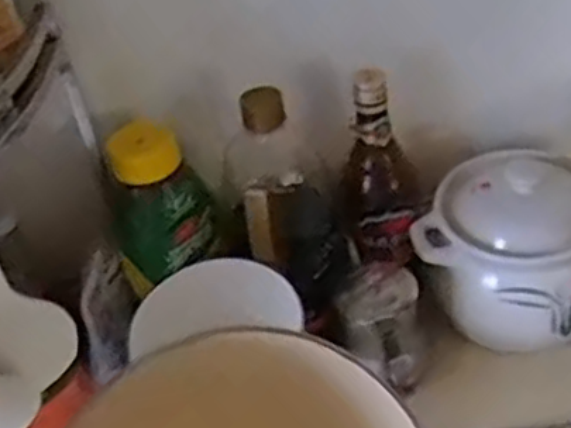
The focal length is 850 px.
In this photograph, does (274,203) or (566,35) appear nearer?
(274,203)

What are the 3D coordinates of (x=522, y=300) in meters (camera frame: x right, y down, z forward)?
(0.204, 0.075, 0.720)

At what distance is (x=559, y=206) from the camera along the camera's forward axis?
0.72m

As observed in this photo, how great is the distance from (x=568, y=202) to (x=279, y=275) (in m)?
0.26

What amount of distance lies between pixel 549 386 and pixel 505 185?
260 mm

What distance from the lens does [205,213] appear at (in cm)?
72.8

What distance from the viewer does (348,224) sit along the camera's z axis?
2.496ft

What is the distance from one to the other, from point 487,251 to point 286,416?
355 millimetres

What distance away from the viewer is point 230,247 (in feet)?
2.46

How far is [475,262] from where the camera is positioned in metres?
0.72

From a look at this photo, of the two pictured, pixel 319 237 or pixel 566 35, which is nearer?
pixel 319 237

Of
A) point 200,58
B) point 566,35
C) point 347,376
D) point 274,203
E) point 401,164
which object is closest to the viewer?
point 347,376

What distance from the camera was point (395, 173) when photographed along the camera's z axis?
29.60 inches

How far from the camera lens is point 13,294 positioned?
53.5 centimetres

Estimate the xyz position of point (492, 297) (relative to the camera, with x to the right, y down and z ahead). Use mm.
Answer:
(181, 73, 731)

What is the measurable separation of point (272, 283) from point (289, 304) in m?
0.02

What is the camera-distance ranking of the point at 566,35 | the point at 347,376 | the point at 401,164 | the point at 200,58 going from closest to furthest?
the point at 347,376 → the point at 401,164 → the point at 200,58 → the point at 566,35

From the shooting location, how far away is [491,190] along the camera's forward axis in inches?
28.72

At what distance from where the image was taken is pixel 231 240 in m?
0.75

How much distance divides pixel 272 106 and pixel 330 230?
12.8 centimetres

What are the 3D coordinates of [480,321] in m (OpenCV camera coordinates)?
(0.174, 0.096, 0.749)

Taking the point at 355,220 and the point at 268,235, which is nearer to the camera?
the point at 268,235

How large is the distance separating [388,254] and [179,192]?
21.4 cm
